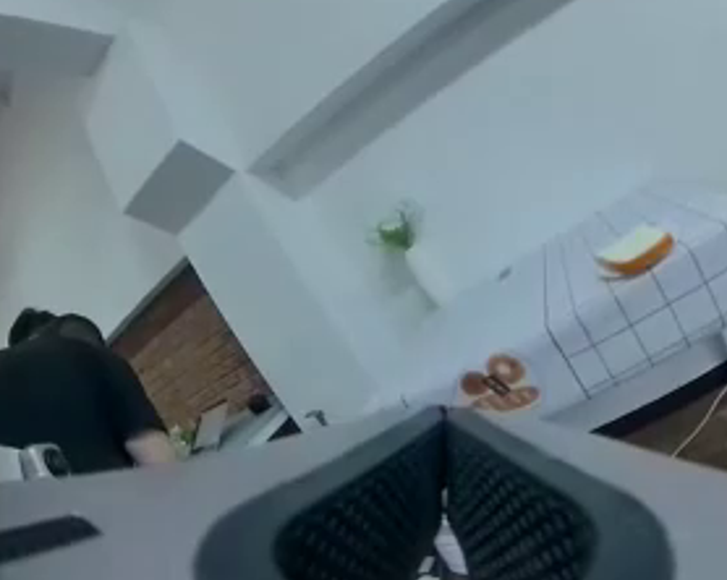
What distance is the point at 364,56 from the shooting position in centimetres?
95.9

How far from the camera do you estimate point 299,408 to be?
4.695 ft

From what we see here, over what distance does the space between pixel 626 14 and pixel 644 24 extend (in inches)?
2.39

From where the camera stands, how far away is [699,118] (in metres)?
0.763

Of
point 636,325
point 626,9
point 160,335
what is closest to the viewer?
point 636,325

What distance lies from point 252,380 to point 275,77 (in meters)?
1.243

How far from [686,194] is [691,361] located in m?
0.714

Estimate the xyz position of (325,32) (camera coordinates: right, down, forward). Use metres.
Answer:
(-0.136, -0.717, 0.983)

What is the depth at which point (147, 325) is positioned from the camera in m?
1.960

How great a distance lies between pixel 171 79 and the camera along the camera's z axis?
1.140m

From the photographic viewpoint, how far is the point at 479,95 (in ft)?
3.268

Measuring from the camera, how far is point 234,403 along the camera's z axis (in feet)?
6.161

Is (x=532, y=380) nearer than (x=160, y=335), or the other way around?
(x=532, y=380)

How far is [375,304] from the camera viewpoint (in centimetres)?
135.6

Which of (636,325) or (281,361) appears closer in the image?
(636,325)

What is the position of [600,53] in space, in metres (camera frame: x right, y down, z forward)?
(0.632, -0.637, 0.819)

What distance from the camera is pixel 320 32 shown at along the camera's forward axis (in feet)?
3.247

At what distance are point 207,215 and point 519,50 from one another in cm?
112.0

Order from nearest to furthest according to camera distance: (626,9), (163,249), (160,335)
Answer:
(626,9), (163,249), (160,335)

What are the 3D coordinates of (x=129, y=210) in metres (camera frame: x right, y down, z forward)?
(-0.803, -0.240, 1.284)

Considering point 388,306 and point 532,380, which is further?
point 388,306

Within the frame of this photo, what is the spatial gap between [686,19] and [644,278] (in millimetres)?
876

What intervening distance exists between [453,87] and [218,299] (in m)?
1.061
